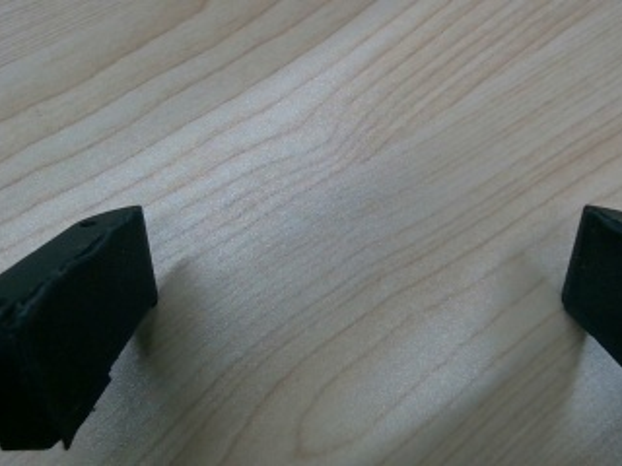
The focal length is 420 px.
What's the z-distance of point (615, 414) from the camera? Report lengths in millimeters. 90 millimeters from the camera.
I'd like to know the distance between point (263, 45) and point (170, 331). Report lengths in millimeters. It comes to 88 millimeters.
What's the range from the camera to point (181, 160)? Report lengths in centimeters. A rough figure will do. Around 12 centimeters.
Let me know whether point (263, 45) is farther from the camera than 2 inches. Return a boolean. true
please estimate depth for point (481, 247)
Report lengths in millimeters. That's 105 millimeters.
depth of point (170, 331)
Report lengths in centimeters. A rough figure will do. 10 centimeters from the camera.
